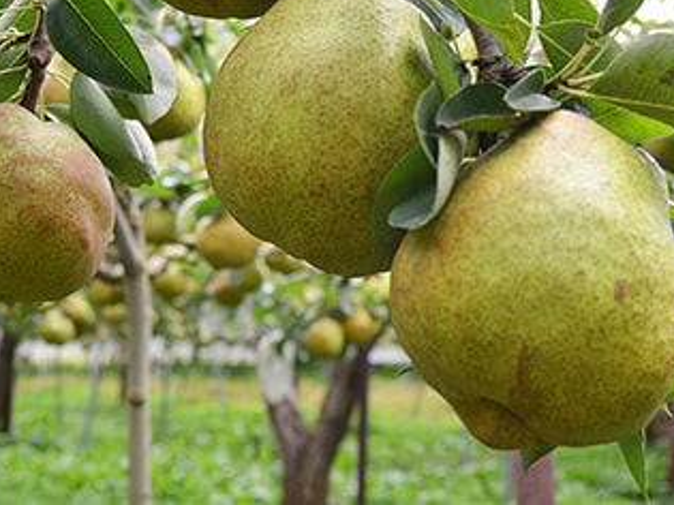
the depth at the pear located at 548,292?
A) 109.2 centimetres
B) 58.2 centimetres

B) 58.2 centimetres

